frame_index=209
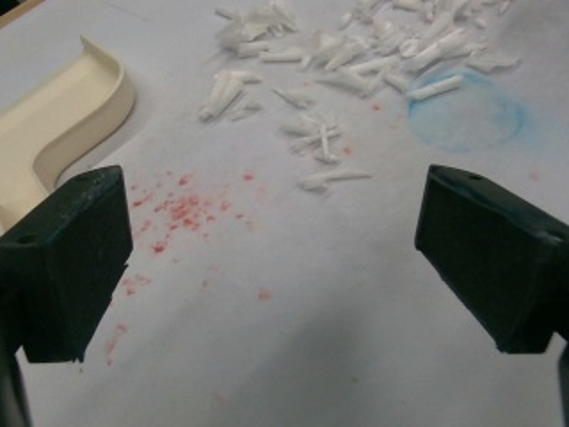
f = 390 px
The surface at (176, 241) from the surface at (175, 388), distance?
6 cm.
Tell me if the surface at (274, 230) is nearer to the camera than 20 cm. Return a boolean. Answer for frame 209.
True
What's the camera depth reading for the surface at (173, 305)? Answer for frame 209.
15 cm.
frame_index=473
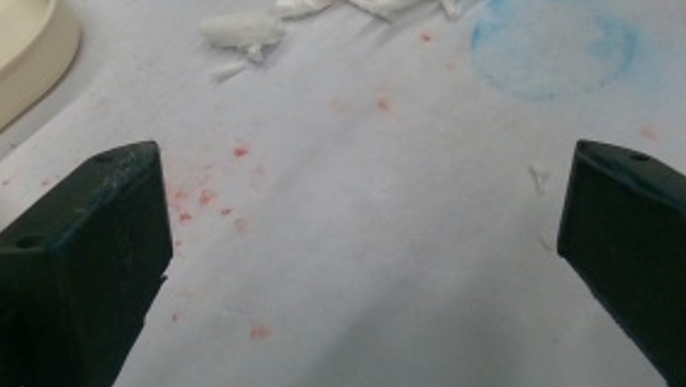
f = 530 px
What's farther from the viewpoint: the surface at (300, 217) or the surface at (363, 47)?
The surface at (363, 47).
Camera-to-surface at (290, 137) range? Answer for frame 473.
16 cm.
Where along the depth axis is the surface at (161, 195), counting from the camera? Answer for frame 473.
10 cm.
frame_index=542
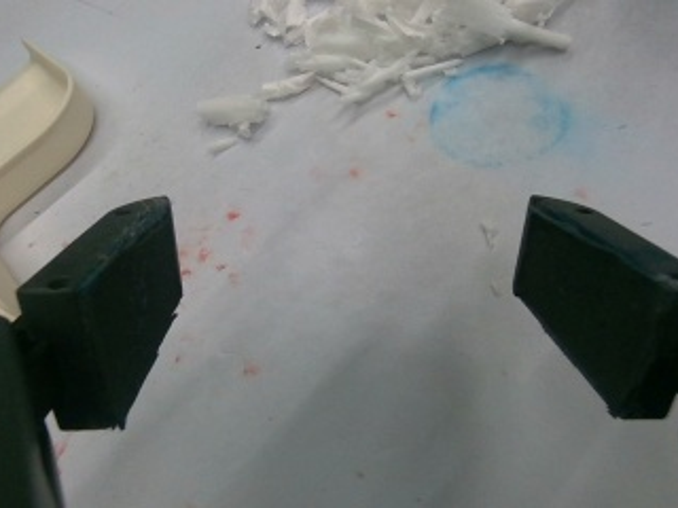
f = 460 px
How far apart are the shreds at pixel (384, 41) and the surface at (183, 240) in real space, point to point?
11 cm.
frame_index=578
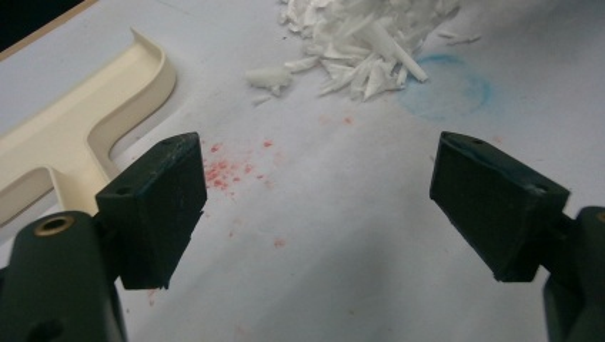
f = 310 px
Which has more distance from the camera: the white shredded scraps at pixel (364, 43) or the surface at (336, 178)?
The white shredded scraps at pixel (364, 43).
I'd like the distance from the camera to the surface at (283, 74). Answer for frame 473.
18 cm.
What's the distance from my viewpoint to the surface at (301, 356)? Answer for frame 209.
13 cm.
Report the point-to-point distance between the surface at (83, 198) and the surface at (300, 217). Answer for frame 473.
7 cm.
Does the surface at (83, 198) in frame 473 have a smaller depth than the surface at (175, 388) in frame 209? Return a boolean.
True
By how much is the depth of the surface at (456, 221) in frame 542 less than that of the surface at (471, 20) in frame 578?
4 cm.
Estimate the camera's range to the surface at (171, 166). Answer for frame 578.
8 cm.
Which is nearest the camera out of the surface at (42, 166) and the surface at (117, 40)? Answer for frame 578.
The surface at (42, 166).
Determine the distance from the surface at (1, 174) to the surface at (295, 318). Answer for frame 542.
14 cm.
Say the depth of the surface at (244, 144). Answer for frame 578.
18 cm.
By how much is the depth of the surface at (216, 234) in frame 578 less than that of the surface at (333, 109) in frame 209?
4 cm.
